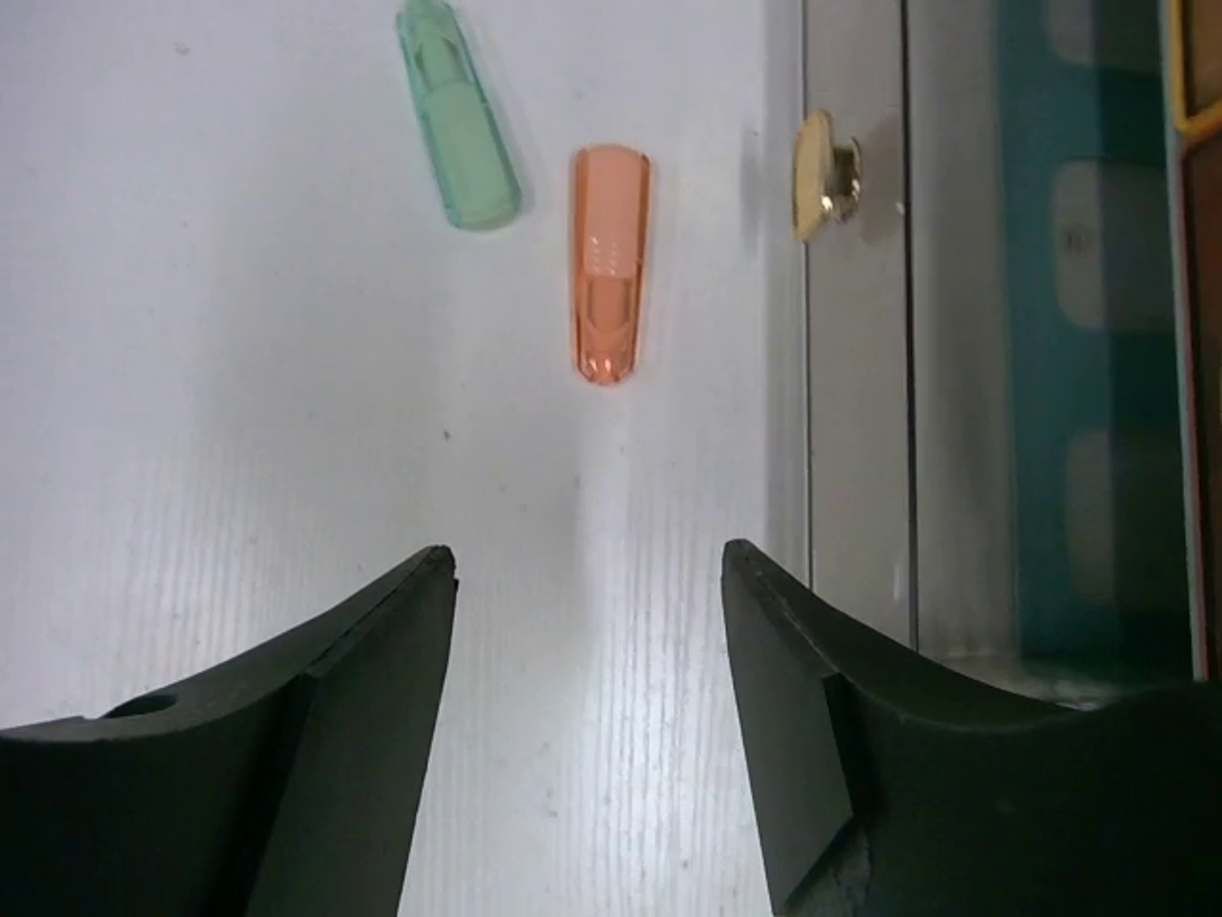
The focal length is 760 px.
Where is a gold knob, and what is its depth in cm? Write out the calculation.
Position in the image: (825, 167)
Endpoints: (826, 111), (826, 222)
Size in the image = 222 - 111 = 111 px
True size ≈ 3.5 cm
Depth = focal length · true size / size in the image = 760 · 3.5 / 111 = 24.0 cm
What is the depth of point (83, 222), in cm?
25.0
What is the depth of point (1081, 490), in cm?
28.9
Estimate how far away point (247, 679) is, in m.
0.083
